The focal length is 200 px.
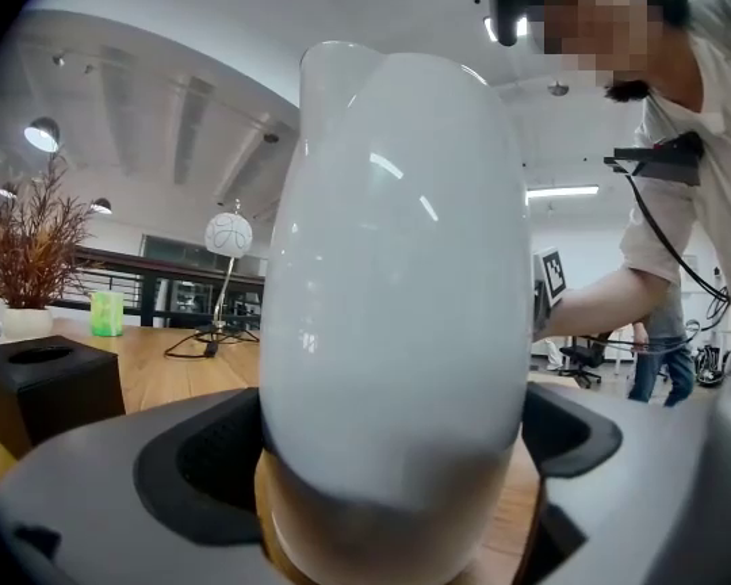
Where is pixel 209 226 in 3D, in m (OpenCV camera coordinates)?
(-0.427, -0.174, 0.480)

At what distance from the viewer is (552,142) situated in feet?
6.133

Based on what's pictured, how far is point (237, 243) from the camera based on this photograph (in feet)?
1.698

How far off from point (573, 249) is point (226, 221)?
5205 mm

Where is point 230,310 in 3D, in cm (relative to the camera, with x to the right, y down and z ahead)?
(-355.1, 47.7, 497.7)

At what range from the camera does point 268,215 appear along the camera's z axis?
5.871 m

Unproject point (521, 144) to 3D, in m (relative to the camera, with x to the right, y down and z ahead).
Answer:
(2.320, -2.310, 2.159)

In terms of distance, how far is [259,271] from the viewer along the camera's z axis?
605.9 cm

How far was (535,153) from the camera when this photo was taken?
86.57 inches

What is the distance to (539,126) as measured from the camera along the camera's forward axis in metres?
1.741

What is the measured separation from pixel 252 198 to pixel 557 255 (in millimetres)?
6512

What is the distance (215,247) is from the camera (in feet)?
1.602

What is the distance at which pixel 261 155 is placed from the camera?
3467mm

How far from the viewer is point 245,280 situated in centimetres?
104.8
